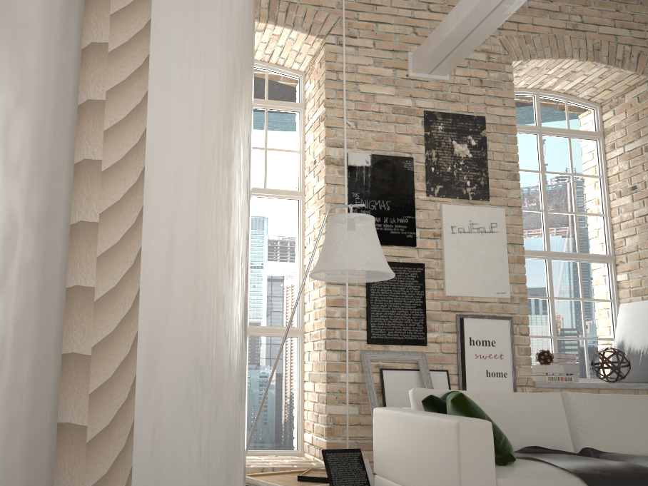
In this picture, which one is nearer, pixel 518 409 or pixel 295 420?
pixel 518 409

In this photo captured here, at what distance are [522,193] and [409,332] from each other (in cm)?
228

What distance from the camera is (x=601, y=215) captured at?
271 inches

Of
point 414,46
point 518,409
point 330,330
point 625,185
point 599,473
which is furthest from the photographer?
point 625,185

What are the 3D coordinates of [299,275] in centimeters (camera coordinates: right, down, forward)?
(-23, 29, 581)

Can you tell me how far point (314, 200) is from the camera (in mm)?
5620

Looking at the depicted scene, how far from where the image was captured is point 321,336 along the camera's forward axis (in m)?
5.17

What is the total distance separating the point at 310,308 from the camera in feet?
18.2

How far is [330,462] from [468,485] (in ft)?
4.38

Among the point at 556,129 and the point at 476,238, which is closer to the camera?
the point at 476,238

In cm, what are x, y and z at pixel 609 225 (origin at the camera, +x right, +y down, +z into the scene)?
(287, -17, 685)

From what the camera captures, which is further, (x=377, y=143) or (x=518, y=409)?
(x=377, y=143)

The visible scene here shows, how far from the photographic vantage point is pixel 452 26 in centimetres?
508

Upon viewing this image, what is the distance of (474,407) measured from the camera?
3.26 m

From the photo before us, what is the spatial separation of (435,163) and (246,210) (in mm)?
5577

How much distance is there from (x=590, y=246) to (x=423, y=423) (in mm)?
4183

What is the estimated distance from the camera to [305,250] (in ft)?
19.0

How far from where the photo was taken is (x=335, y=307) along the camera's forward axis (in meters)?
5.14

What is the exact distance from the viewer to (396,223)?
5410mm

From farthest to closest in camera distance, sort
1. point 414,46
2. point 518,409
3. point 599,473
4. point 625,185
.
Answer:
point 625,185
point 414,46
point 518,409
point 599,473

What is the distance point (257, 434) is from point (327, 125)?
271cm

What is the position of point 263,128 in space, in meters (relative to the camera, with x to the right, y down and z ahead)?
(-0.57, -1.09, 6.01)

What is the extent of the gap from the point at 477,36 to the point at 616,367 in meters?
3.04
